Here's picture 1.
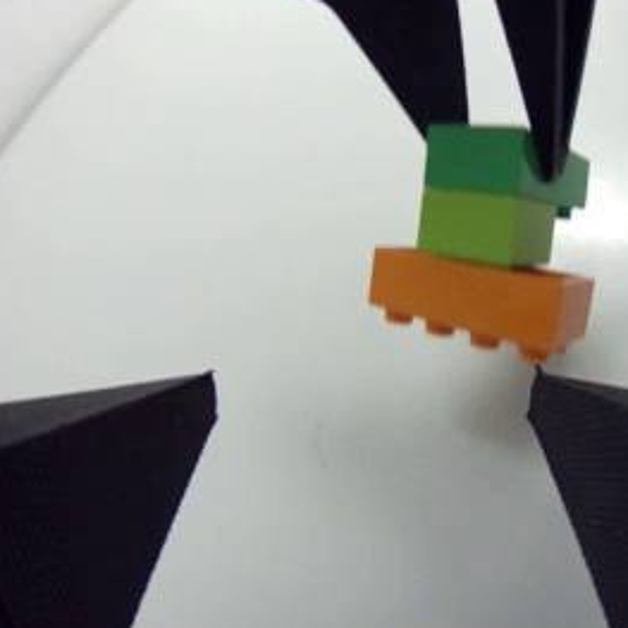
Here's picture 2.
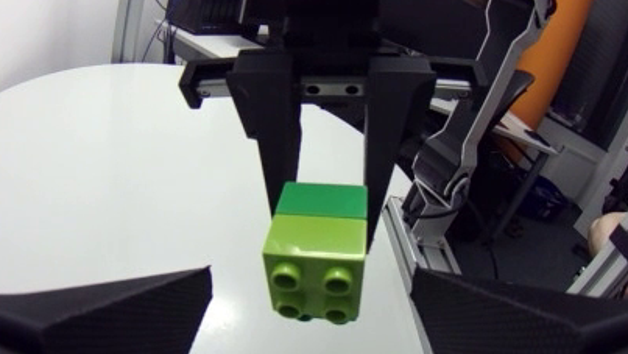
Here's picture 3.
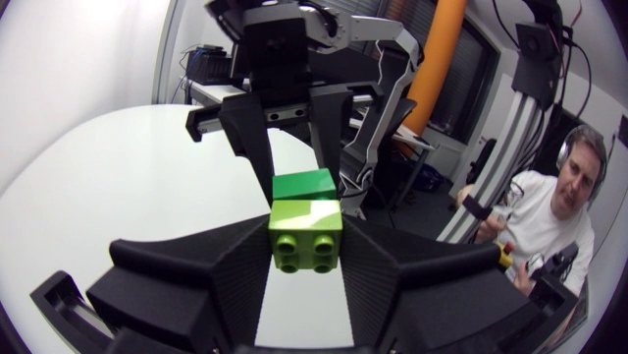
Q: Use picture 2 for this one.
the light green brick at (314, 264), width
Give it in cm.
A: 2.9 cm
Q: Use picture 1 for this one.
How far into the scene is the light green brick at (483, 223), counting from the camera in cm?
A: 14.7 cm
